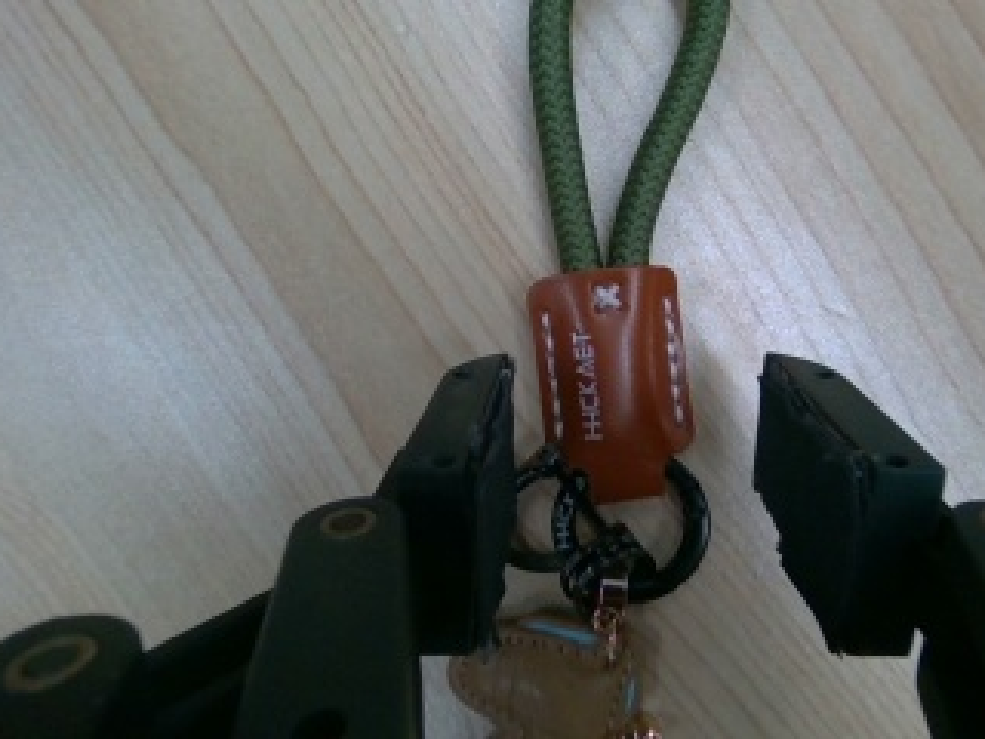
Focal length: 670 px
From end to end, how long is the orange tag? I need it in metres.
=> Roughly 0.04 m.
